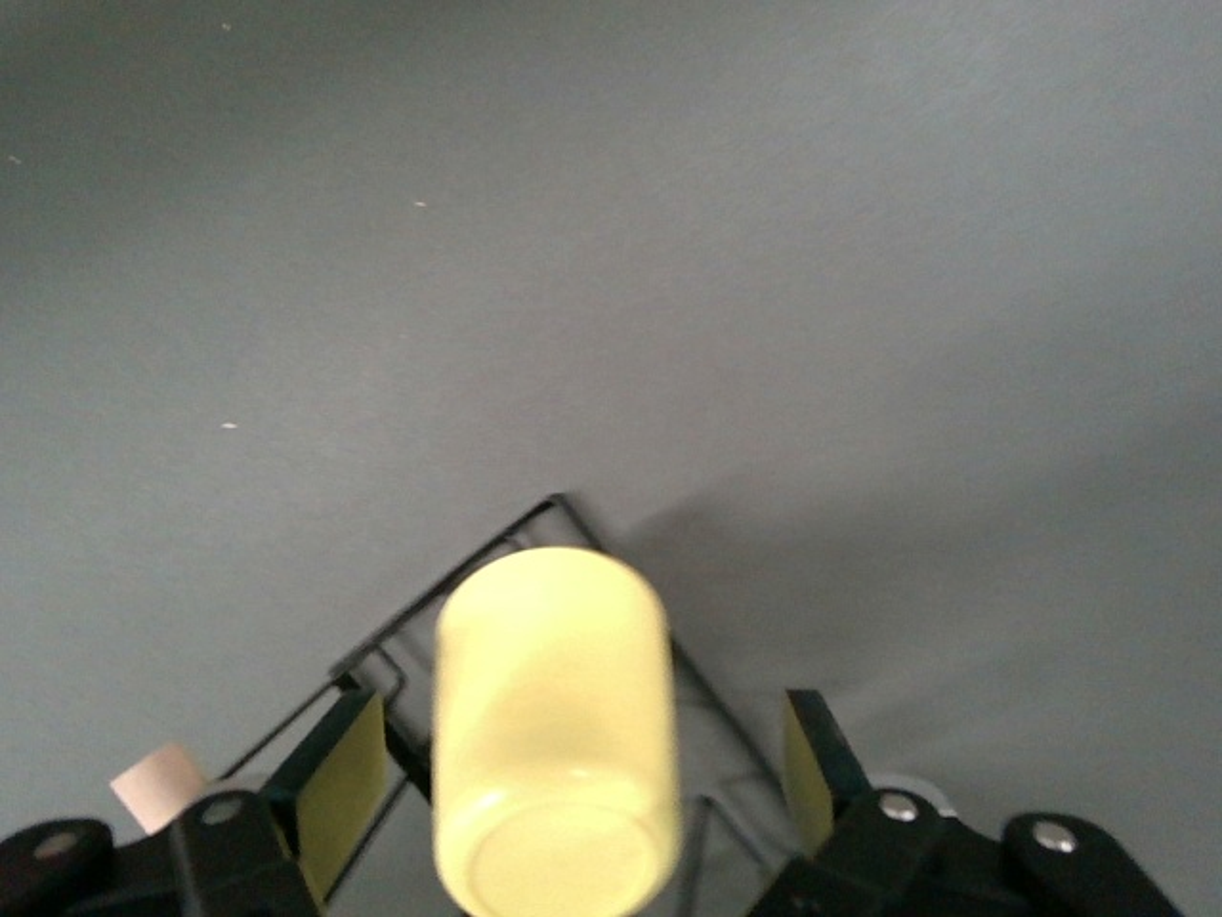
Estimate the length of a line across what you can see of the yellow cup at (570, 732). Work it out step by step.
Physical size: about 5.4 cm
Endpoints: (434, 732), (673, 732)
Size in the image = 673 - 434 = 239 px
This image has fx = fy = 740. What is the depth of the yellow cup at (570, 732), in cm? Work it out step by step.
Depth = focal length * physical size / size in the image = 740 * 5.4 / 239 = 16.7 cm
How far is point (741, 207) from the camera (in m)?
0.30
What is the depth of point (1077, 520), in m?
0.30
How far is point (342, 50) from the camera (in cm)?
30.5
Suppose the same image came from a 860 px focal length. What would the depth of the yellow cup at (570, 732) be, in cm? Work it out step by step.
Depth = focal length * physical size / size in the image = 860 * 5.4 / 239 = 19.4 cm
